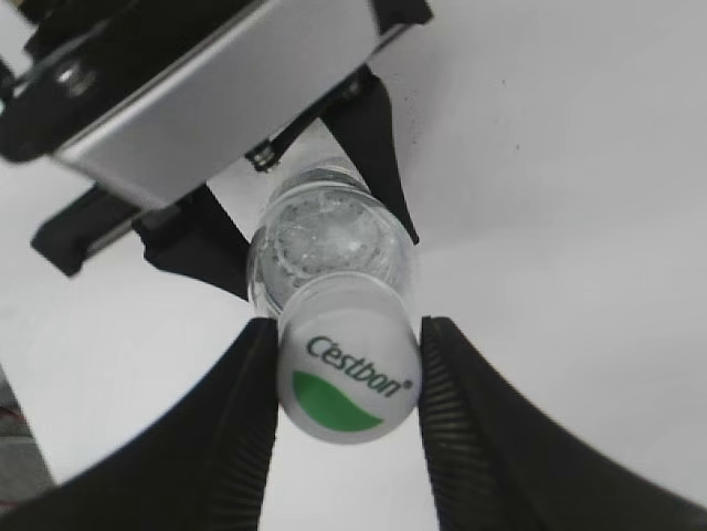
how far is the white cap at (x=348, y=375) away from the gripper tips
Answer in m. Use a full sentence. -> Right now, the white cap at (x=348, y=375) is 0.012 m from the gripper tips.
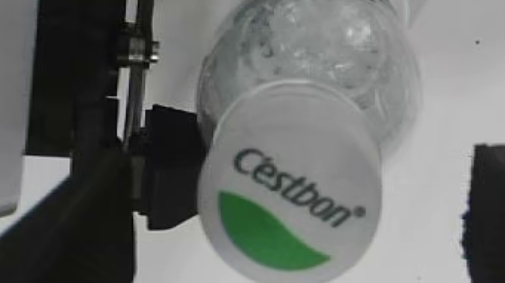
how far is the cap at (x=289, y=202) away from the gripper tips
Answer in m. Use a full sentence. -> Right now, the cap at (x=289, y=202) is 0.003 m from the gripper tips.
